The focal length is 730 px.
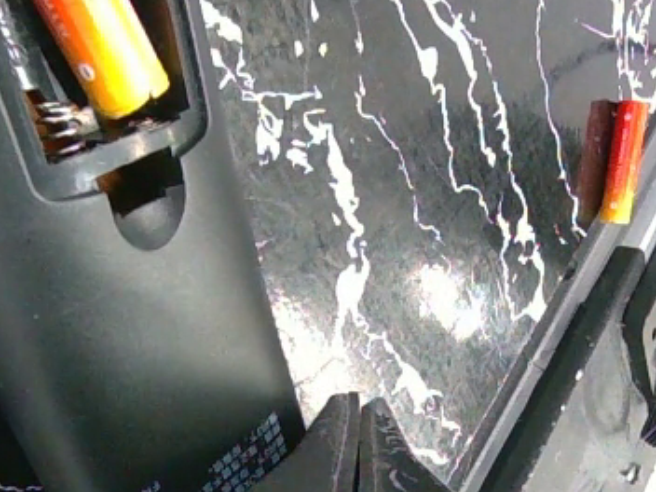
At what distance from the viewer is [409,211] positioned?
17.5 cm

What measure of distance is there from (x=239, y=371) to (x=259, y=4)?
66 mm

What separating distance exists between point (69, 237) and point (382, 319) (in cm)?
9.5

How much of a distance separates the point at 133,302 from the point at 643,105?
0.714ft

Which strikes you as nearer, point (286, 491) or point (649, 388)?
point (286, 491)

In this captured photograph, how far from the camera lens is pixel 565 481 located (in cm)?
26.7

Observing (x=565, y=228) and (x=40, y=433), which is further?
(x=565, y=228)

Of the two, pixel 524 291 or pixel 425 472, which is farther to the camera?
pixel 524 291

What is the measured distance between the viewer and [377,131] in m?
0.163

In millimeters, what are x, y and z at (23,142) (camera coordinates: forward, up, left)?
(86, 12, 35)

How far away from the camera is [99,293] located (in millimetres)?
95

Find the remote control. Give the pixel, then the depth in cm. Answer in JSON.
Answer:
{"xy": [120, 332], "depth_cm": 9.9}

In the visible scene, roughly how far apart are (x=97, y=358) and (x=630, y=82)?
234 millimetres

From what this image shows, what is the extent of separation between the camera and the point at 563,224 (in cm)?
24.1

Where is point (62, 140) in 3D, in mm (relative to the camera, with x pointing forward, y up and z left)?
(93, 13, 33)

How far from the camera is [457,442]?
0.679ft

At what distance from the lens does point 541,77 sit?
217mm

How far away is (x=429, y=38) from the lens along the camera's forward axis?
17.4cm
